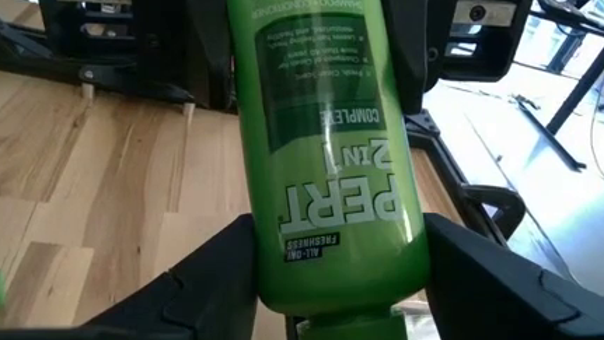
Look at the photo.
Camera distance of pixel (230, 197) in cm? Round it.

43 cm

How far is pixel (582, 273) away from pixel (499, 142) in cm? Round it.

100 cm

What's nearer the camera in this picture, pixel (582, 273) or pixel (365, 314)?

pixel (365, 314)

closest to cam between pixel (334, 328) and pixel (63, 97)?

pixel (334, 328)

